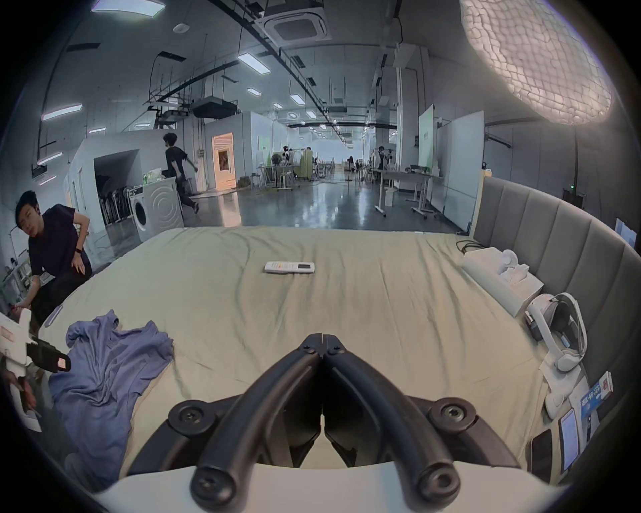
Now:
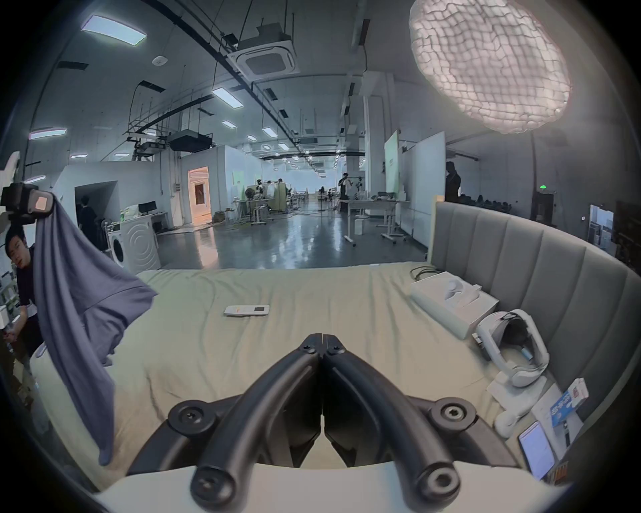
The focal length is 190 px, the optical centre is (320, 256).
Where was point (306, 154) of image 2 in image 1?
[334, 124]
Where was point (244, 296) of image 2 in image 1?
[284, 252]
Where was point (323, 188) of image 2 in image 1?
[351, 158]
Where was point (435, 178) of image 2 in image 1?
[472, 156]
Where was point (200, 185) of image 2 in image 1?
[224, 152]
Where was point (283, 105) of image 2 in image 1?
[311, 73]
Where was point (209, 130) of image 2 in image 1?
[234, 97]
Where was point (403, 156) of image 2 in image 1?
[438, 131]
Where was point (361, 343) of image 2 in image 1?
[423, 310]
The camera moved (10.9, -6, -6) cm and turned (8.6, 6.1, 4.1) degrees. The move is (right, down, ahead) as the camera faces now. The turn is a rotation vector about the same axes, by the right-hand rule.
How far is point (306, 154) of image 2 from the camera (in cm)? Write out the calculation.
In image 1: (334, 124)
Lens distortion: too large to triangulate
Estimated depth ≈ 635.3 cm
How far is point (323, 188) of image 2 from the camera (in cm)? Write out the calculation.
In image 1: (351, 158)
Lens distortion: too large to triangulate
Estimated depth ≈ 641.2 cm
